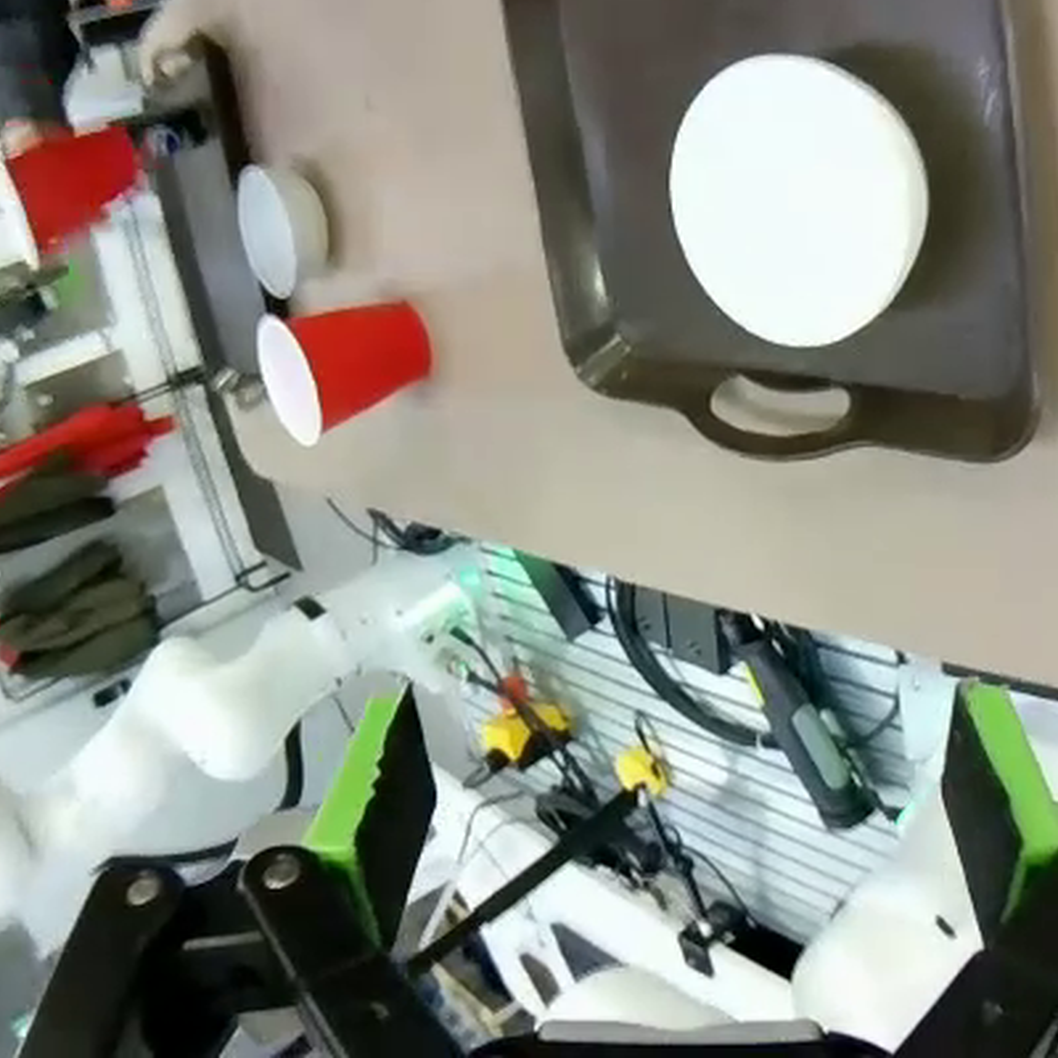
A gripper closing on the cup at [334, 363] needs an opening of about 7.9 centimeters.
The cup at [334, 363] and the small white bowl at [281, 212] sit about 16.7 centimeters from each other.
